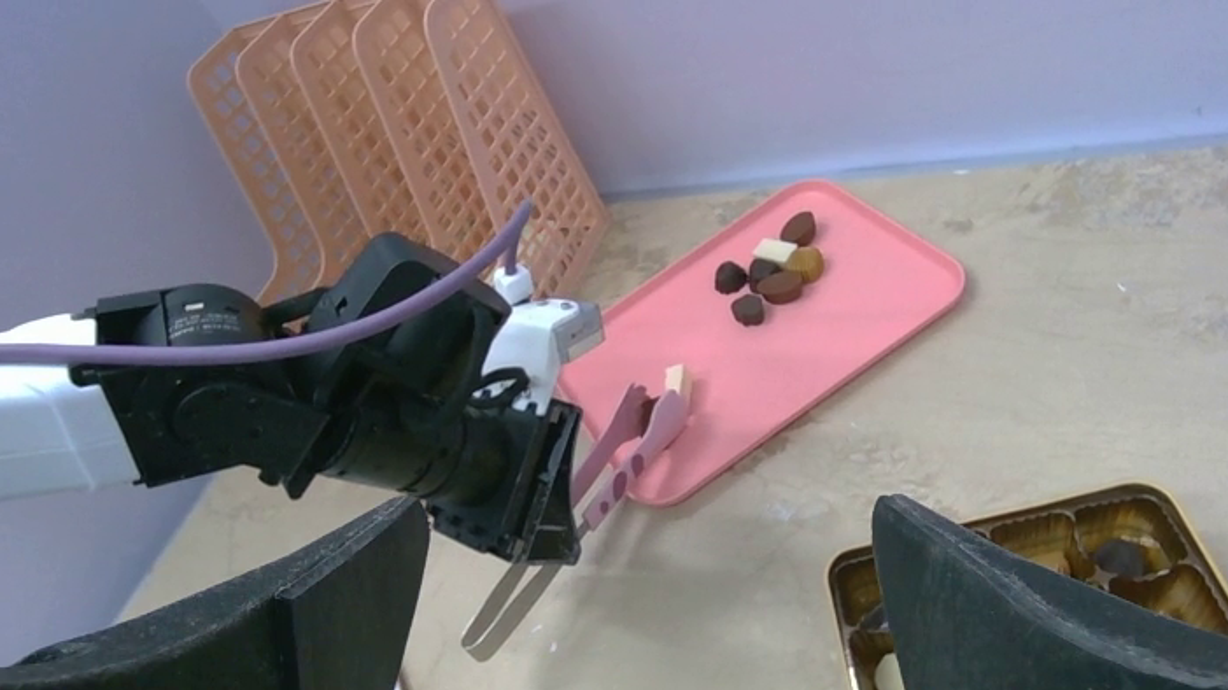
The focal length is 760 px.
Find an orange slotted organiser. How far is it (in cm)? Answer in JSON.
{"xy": [426, 114], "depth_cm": 65.9}
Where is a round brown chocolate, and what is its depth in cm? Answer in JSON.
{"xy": [778, 288], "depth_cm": 62.2}
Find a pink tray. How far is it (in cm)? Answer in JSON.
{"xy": [768, 368], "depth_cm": 59.3}
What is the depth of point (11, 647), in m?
0.70
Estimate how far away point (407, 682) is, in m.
0.56
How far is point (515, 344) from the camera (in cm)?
42.7
